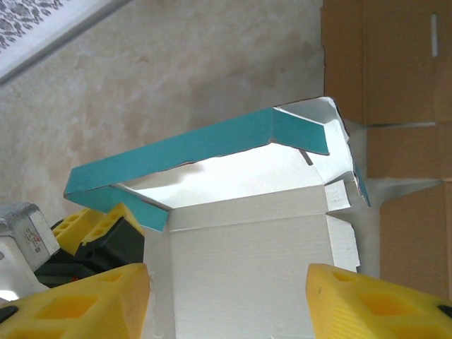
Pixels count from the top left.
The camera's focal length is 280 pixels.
the paper box at (414, 222) forward separation from fingertips along the approach axis (cm): 11
hand lateral shift for the paper box at (414, 222) (cm; count right as positive): +15
